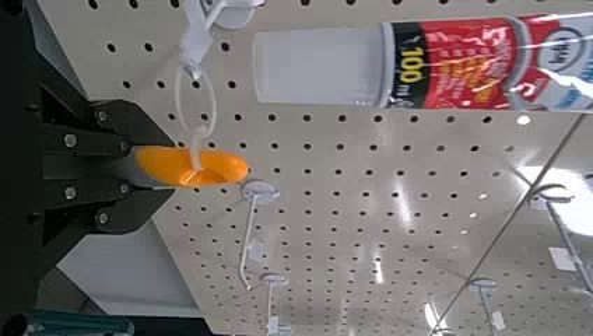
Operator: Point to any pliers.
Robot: not in the image
Operator: Give the depth of the spot at (108, 14) relative to the camera.
Robot: 20.8 cm
Operator: Give the pixel coordinates of a white hook.
Robot: (196, 46)
Operator: Depth estimate for the spot at (516, 95), please.
Robot: 12.5 cm
